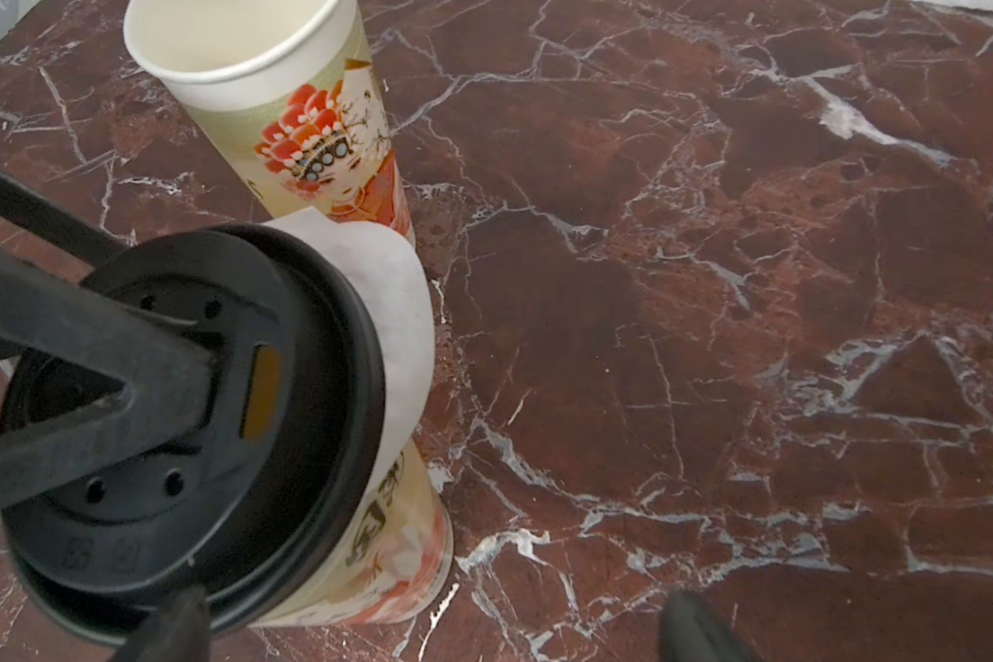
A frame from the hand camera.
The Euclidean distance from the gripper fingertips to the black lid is four centimetres.
